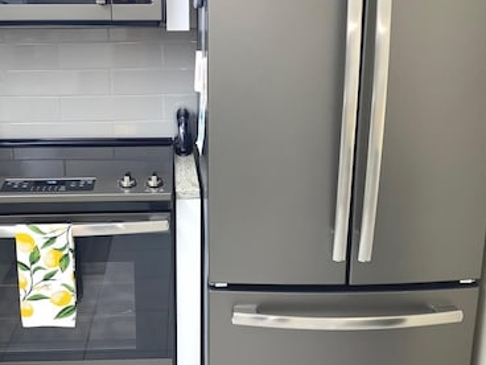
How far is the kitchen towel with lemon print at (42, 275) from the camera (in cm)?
178.6
